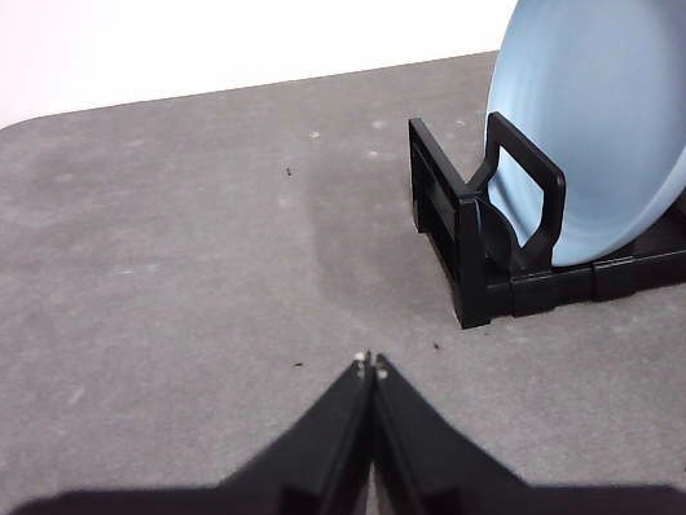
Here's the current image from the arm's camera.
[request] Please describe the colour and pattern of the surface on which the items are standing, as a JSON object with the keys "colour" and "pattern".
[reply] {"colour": "grey", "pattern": "mottled"}
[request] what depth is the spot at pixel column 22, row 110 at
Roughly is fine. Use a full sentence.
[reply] Looking through the camera, the spot at pixel column 22, row 110 is about 74 centimetres away.
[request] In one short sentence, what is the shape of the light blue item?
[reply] The light blue item is round, like a shallow disc.
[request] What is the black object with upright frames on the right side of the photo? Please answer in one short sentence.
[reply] It is a rack for holding dishes upright.
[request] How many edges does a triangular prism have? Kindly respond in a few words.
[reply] Nine edges
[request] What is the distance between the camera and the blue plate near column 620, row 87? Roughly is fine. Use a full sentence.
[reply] The estimated depth of the blue plate near column 620, row 87 from the camera is 31 centimetres.
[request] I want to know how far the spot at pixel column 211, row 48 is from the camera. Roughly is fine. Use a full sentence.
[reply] The spot at pixel column 211, row 48 has a depth from the camera of 73 centimetres.
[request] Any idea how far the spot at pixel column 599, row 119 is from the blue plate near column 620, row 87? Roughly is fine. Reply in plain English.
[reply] Straight-line distance, the spot at pixel column 599, row 119 to the blue plate near column 620, row 87: 2 centimetres.
